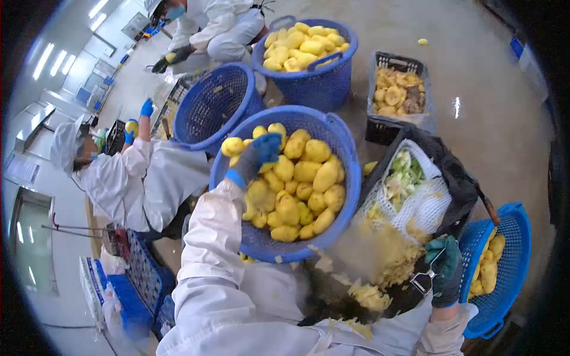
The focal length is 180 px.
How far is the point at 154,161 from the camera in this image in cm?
61.5

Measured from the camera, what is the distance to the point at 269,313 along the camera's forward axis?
0.336 m

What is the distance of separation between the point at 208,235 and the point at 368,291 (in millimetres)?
421

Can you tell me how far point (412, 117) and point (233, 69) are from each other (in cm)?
81.9

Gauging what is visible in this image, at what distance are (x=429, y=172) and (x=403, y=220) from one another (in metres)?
0.165

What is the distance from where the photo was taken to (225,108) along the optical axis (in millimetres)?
953

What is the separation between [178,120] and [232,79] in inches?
13.63

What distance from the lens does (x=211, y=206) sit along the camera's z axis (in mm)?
324

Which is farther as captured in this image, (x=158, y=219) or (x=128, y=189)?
(x=158, y=219)

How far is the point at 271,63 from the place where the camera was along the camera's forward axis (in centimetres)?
59.4

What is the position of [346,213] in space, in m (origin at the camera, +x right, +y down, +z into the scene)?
(0.151, 0.077, 0.428)

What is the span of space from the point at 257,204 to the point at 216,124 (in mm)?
611

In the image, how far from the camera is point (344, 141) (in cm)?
43.9

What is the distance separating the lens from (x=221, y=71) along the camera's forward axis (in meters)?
0.744

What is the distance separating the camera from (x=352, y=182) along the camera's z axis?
1.393 feet

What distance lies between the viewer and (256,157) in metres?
0.427

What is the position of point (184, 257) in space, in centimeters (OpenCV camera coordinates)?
(-18.4, 13.8, 27.9)

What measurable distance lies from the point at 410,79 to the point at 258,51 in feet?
2.286

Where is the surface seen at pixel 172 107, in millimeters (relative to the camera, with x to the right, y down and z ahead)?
(-778, -512, 1010)
